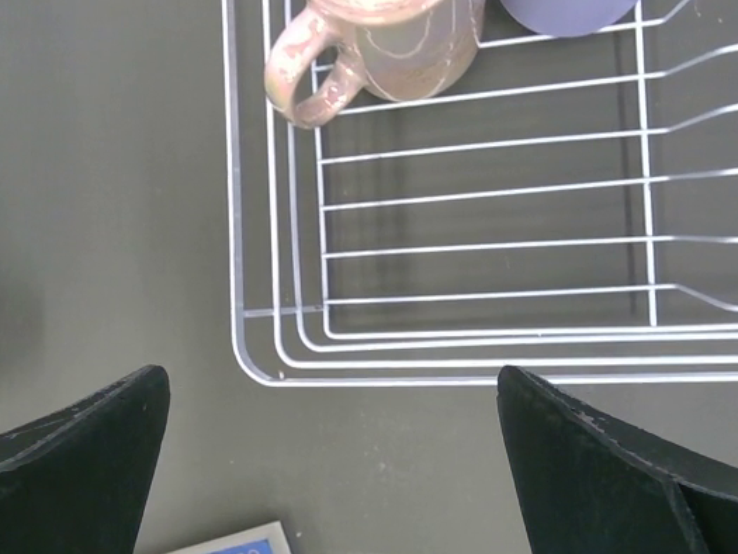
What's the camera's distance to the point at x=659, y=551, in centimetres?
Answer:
7.3 centimetres
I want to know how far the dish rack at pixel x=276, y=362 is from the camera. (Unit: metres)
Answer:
0.367 metres
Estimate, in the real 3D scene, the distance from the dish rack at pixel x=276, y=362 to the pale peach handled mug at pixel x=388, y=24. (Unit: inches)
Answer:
8.7 inches
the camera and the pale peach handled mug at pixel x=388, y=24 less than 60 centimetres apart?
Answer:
yep
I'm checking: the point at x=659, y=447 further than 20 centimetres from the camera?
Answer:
nope
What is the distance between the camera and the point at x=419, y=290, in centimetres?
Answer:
35.4 centimetres
